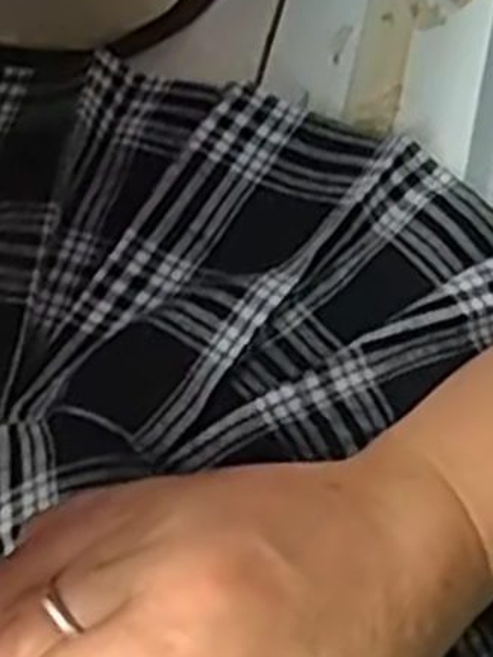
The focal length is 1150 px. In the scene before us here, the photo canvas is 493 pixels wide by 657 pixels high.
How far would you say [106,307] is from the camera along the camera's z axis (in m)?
0.374

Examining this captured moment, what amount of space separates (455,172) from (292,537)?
16.0cm

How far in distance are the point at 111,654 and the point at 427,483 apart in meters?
0.090

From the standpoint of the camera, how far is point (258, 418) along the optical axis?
341mm

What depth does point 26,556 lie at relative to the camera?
0.289 m

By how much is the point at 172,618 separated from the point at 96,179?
188 millimetres

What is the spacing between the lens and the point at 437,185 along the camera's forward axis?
379 millimetres

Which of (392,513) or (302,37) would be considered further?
(302,37)

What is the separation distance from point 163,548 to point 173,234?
0.460ft

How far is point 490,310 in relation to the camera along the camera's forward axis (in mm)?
355

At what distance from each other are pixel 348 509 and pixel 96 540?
6.1 centimetres

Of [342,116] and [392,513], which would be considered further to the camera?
[342,116]

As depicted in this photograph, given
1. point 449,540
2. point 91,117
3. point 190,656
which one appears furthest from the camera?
point 91,117

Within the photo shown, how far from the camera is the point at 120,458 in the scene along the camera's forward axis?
34.1cm

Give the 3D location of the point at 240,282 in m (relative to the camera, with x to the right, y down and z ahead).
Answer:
(-0.002, -0.014, 0.360)

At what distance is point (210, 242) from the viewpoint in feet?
1.259

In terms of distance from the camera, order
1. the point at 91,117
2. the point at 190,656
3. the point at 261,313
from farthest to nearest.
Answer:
1. the point at 91,117
2. the point at 261,313
3. the point at 190,656

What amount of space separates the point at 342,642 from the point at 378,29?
0.236 m

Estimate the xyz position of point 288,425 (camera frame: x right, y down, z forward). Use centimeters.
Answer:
(1.3, 2.9, 34.2)

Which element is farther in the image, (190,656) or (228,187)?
(228,187)

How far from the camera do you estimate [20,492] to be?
0.337m

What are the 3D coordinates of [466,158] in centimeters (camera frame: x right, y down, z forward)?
(7.4, -5.7, 38.1)

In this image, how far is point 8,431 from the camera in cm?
35.0
